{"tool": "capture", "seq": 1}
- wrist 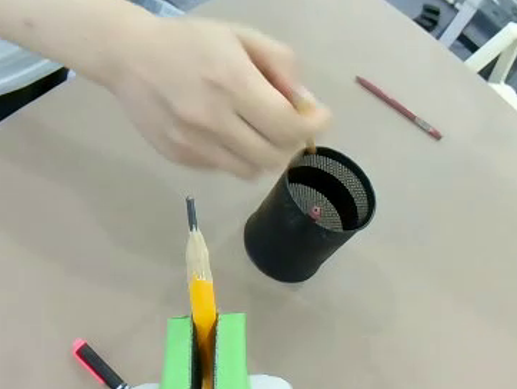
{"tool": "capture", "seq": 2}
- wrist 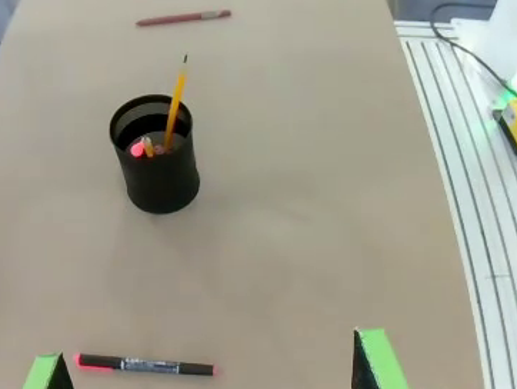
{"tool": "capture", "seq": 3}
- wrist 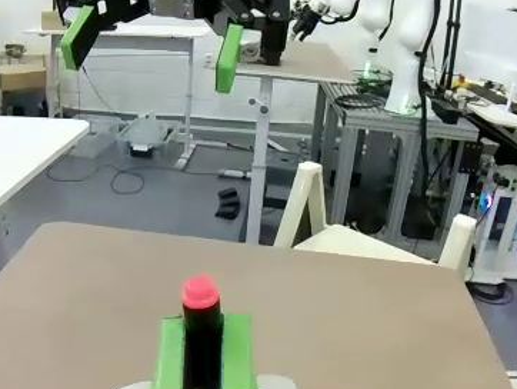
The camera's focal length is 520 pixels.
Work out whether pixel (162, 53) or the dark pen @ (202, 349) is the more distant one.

Pixel (162, 53).

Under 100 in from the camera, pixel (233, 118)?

No.

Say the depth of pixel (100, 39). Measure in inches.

117.7 in.

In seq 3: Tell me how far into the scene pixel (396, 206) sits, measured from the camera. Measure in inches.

92.8 in.

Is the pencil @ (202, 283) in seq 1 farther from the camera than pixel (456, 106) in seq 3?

No.

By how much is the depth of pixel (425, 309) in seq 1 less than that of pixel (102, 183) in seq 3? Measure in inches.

101.2 in.

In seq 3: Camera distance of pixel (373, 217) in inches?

100.8 in.

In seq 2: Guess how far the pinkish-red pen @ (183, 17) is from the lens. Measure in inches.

29.0 in.

